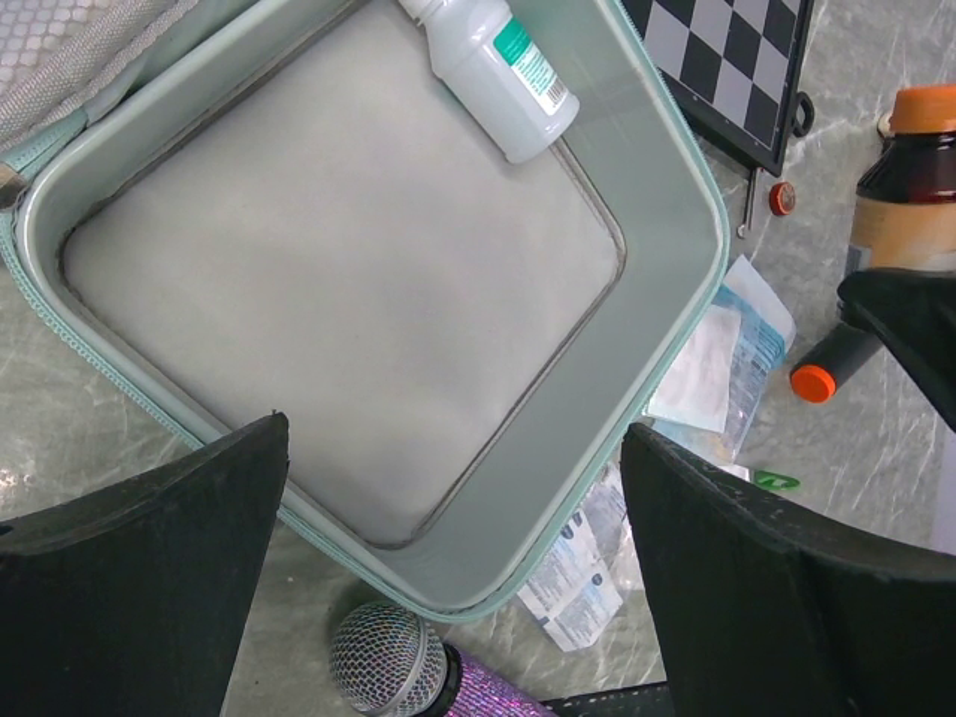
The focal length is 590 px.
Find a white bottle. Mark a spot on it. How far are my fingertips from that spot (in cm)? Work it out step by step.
Where the fingertips would meet: pixel (452, 431), depth: about 14.9 cm
White bottle: pixel (486, 59), depth: about 27.1 cm
Forward = object depth - fingertip depth = 27.1 - 14.9 = 12.2 cm
Right of the fingertips: about 1.1 cm
Down from the fingertips: about -15.9 cm
Total distance = sqrt(forward^2 + right^2 + down^2) = sqrt(12.2^2 + 1.1^2 + (-15.9)^2) = 20.1 cm
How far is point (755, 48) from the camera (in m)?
0.410
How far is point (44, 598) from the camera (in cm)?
6.6
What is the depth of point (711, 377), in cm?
41.2
